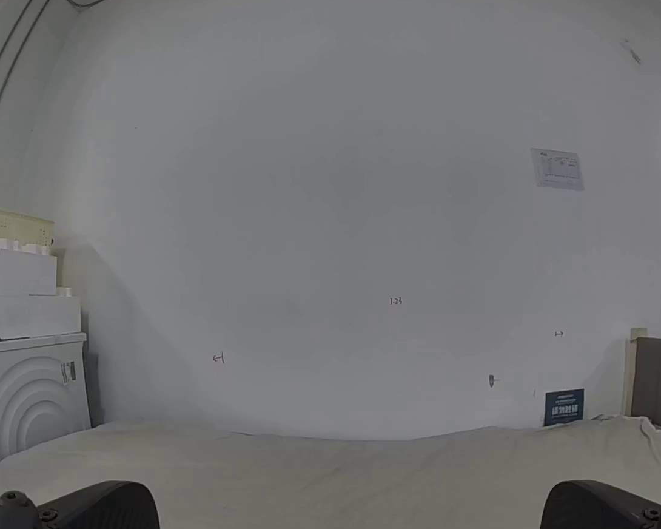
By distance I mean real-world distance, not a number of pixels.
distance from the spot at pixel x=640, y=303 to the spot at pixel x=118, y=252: 2.19 meters
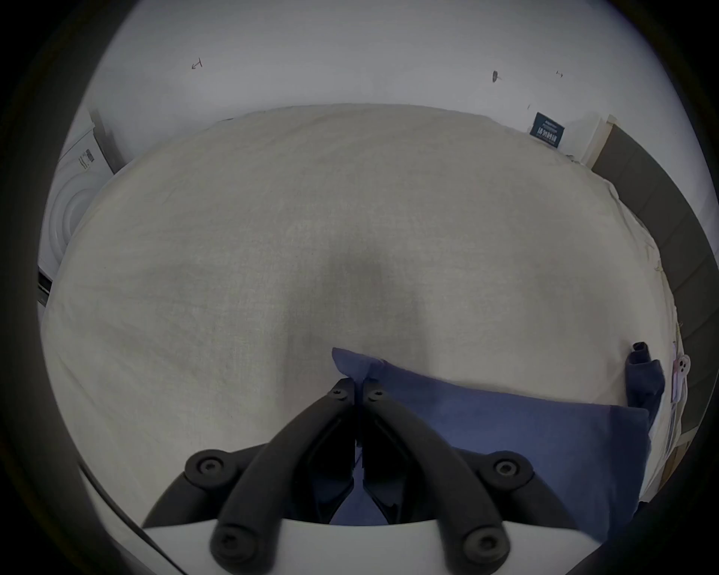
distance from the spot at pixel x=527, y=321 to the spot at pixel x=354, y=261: 0.15 meters
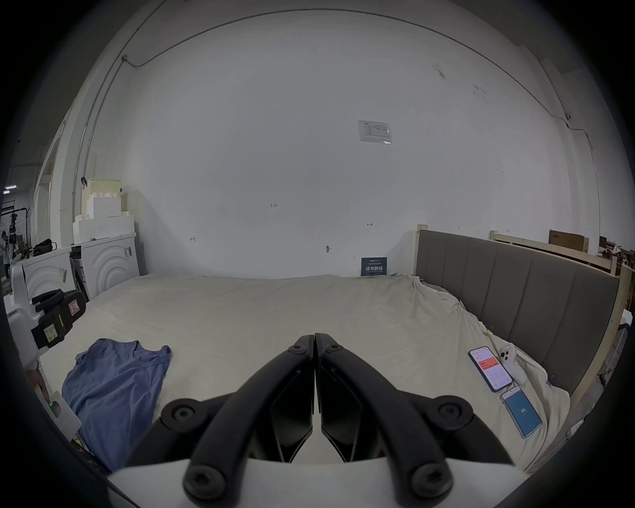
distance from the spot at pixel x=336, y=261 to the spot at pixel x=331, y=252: 0.07 meters
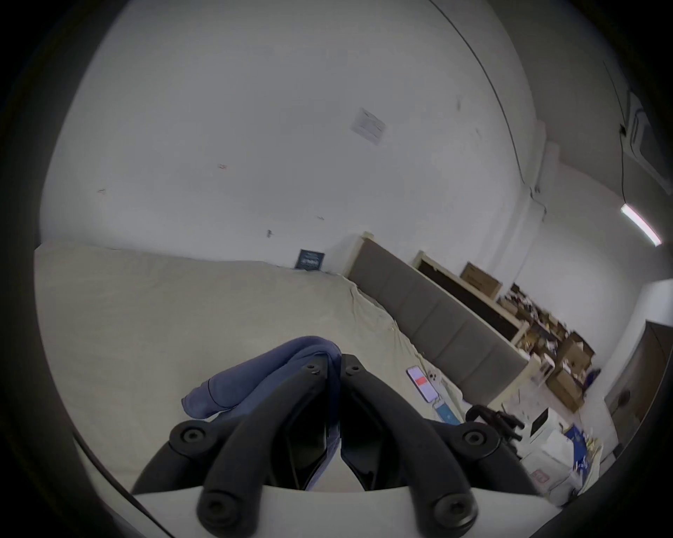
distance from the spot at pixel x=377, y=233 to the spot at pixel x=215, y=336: 1.24 meters
